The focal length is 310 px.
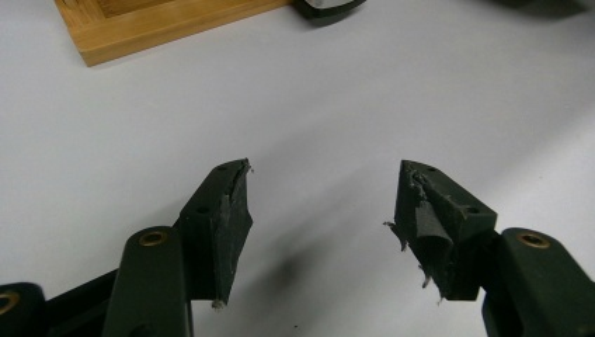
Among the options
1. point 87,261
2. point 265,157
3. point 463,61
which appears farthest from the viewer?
point 463,61

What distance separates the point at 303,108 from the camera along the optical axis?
0.172 metres

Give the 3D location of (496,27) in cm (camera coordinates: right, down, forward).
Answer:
(15.2, -10.8, 23.2)

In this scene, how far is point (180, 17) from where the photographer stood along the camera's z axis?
17.6 centimetres

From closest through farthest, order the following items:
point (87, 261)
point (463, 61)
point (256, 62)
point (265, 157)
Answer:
1. point (87, 261)
2. point (265, 157)
3. point (256, 62)
4. point (463, 61)

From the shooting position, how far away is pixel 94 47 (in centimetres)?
15.9

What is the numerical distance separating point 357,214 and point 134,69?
0.470 feet

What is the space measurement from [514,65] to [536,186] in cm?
9.6

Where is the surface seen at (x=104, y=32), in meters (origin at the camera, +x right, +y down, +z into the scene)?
(-0.104, -0.073, 0.163)

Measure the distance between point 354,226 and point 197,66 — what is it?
0.124m

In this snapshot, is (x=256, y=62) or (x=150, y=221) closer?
(x=150, y=221)

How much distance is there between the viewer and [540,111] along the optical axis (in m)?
0.198

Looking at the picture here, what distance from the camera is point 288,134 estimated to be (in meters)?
0.163

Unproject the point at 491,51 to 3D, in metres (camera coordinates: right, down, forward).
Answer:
(0.140, -0.085, 0.218)

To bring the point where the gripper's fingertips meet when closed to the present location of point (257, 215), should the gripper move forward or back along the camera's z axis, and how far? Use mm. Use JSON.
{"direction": "forward", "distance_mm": 28}

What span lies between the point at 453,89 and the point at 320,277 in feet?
0.486

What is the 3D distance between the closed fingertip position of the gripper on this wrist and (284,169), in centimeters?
4.4

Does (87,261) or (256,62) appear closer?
(87,261)

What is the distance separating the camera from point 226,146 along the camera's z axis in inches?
6.09

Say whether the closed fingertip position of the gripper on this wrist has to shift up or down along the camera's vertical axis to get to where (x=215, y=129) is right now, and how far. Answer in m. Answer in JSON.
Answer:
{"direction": "up", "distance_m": 0.028}

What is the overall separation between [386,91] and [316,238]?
4.03 inches

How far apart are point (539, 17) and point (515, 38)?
4.3 cm

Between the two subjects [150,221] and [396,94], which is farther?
[396,94]

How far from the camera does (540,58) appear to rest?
0.222 meters

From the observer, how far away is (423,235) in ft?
0.279

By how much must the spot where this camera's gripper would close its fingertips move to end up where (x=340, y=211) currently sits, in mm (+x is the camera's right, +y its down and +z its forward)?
(11, 13, 35)

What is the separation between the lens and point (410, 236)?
93 millimetres
